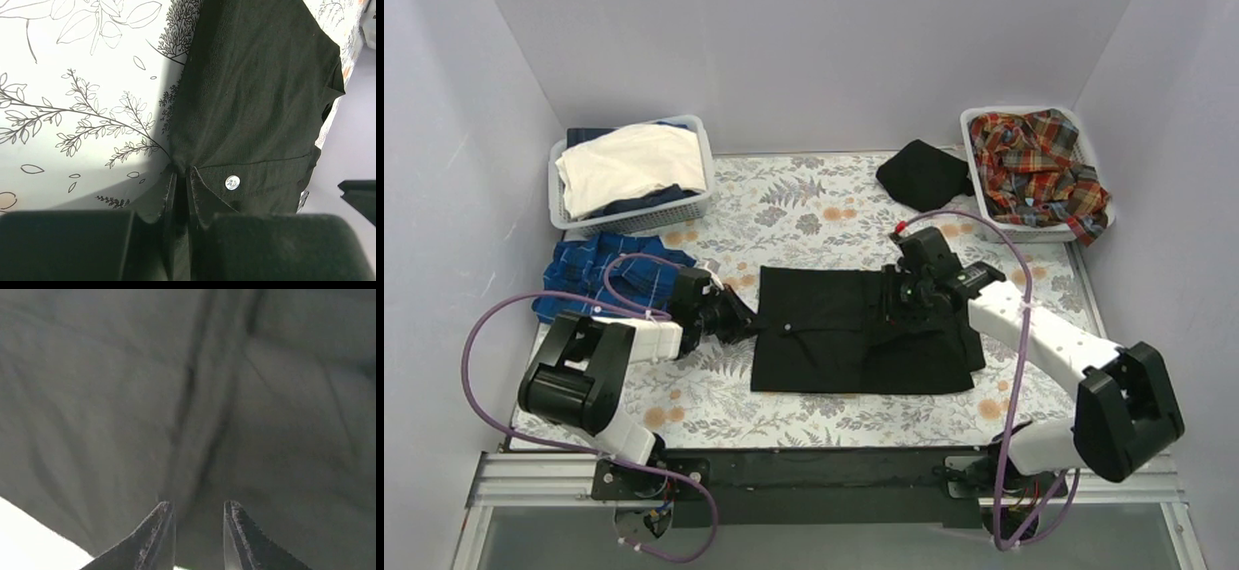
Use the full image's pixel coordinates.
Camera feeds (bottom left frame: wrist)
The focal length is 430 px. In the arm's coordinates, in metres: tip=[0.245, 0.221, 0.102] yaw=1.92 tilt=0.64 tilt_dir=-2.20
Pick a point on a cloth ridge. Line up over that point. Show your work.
Cloth ridge: at (213, 376)
Spot straight below the gripper: (261, 443)
Gap right in the image ~ -0.025 m
Gap up in the image ~ 0.034 m
Image right, in the arm's axes = (cos(yaw), sin(yaw)) = (cos(1.92), sin(1.92)) = (-0.342, 0.940)
Image up, in the arm's axes = (-sin(yaw), cos(yaw)) = (-0.940, -0.342)
Move = gap right * image right + gap up * image up = -0.025 * (-0.342, 0.940) + 0.034 * (-0.940, -0.342) = (-0.023, -0.035) m
New position = tip + move = (0.245, 0.221) + (-0.023, -0.035) = (0.222, 0.186) m
Distance to move = sqrt((-0.023)**2 + (-0.035)**2) = 0.042 m
Lined up before moving (within 0.02 m)? 0.042 >= 0.02, so no
